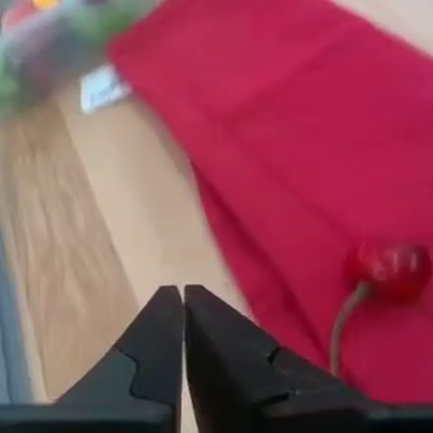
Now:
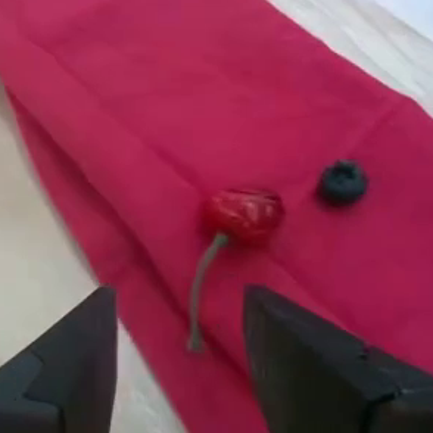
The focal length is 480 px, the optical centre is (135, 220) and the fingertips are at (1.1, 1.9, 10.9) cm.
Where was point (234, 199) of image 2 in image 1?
[379, 249]
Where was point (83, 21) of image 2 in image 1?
[257, 97]
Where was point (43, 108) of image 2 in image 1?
[216, 174]
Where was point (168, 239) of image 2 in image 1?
[315, 286]
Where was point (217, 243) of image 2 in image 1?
[359, 291]
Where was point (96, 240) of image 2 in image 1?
[254, 284]
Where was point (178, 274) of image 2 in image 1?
[322, 318]
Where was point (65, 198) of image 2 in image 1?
[231, 248]
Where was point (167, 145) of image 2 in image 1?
[324, 203]
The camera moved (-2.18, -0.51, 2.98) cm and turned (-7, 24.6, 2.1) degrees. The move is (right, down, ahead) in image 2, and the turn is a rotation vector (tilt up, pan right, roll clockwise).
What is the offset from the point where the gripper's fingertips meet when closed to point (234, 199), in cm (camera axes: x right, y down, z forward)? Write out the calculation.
In image 1: (379, 249)
Lens distortion: small
Corrected for the turn = (379, 249) rotated by (7, -24.6, -2.1) degrees = (154, 185)
Parallax in x = 154 - 234 = -80 px
Pixels from centre = 154 - 135 = 19 px
Depth = (focal length × move right - pixels from centre × move ahead) / parallax = (480 × (-2.18) - 19 × 2.98) / (-80) = (-1046.4 - 56.62) / (-80) = -1103.02 / (-80) = 13.8 cm
Right of the camera = (x - centre x) × depth / focal length = (234 - 135) × 13.8 / 480 = 2.8 cm
Down from the camera = (y - centre y) × depth / focal length = (199 - 220) × 13.8 / 480 = -0.6 cm
Offset = (right, down, depth) - fingertips = (2.8, -0.6, 13.8) - (1.1, 1.9, 10.9) = (1.7, -2.5, 2.9) cm
Between the fingers? no
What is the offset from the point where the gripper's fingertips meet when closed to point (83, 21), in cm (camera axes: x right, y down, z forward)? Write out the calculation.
In image 1: (257, 97)
Lens distortion: small
Corrected for the turn = (257, 97) rotated by (7, -24.6, -2.1) degrees = (42, 33)
Parallax in x = 42 - 83 = -41 px
Pixels from centre = 42 - 135 = -93 px
Depth = (focal length × move right - pixels from centre × move ahead) / parallax = (480 × (-2.18) - (-93) × 2.98) / (-41) = (-1046.4 - (-277.14)) / (-41) = -769.26 / (-41) = 18.8 cm
Right of the camera = (x - centre x) × depth / focal length = (83 - 135) × 18.8 / 480 = -2.0 cm
Down from the camera = (y - centre y) × depth / focal length = (21 - 220) × 18.8 / 480 = -7.8 cm
Offset = (right, down, depth) - fingertips = (-2.0, -7.8, 18.8) - (1.1, 1.9, 10.9) = (-3.1, -9.7, 7.9) cm
Between the fingers? no
